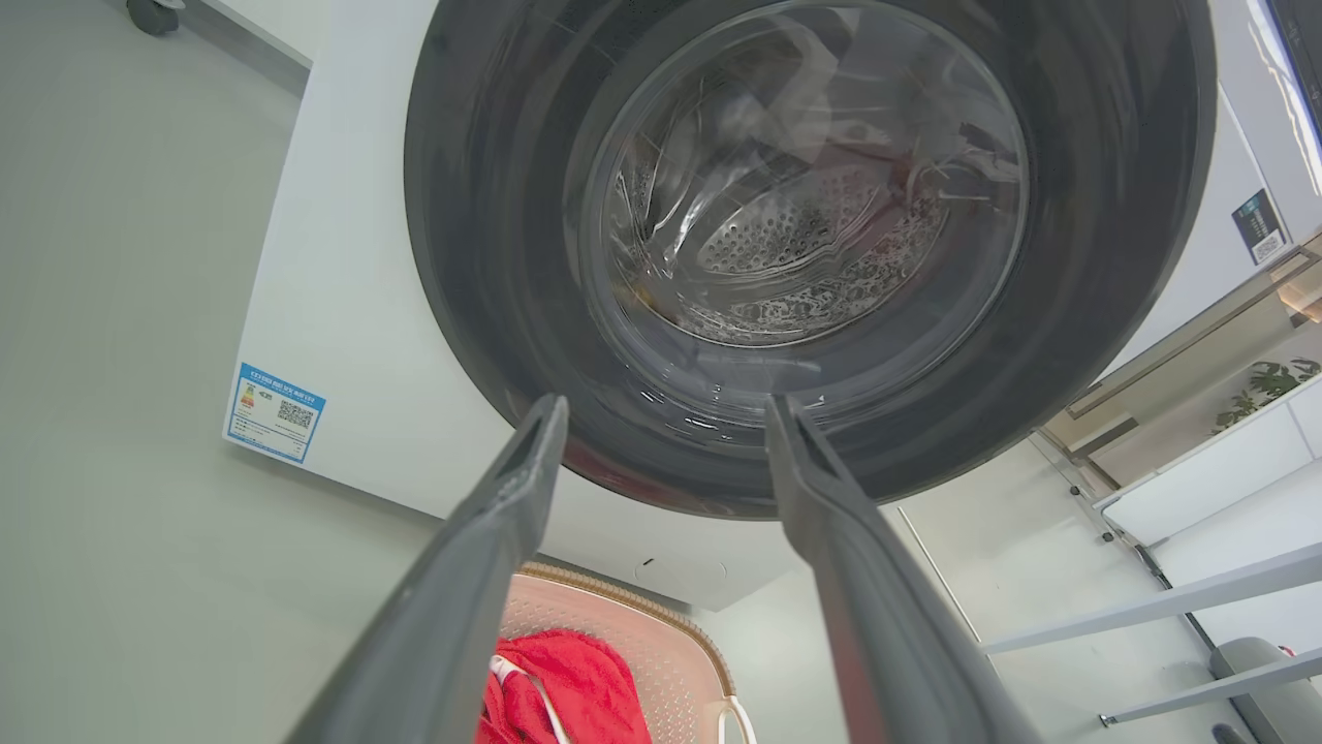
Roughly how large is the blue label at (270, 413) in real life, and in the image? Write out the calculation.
Actual span ≈ 8.7 cm
Opposite edges: (232, 400), (316, 429)
Span in the image = √((316 − 232)² + (429 − 400)²) = 89 px
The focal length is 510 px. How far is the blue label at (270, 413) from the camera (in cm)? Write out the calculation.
Distance = focal length × actual span / span in the image = 510 × 8.7 / 89 = 49.9 cm
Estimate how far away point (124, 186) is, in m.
0.53
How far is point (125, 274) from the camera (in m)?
0.48
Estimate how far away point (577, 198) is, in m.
0.33
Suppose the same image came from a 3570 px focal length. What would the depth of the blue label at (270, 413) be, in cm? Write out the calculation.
Distance = focal length × actual span / span in the image = 3570 × 8.7 / 89 = 349.0 cm
